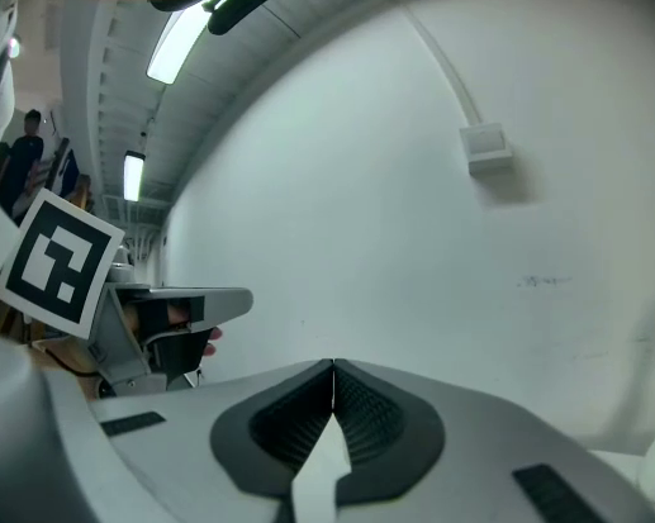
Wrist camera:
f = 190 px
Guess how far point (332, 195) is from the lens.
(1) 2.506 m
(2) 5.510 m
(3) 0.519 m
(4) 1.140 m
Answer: 3
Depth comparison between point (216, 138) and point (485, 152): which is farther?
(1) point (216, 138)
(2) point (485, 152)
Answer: 1
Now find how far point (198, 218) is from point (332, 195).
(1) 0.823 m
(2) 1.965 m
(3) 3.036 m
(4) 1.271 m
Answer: 4
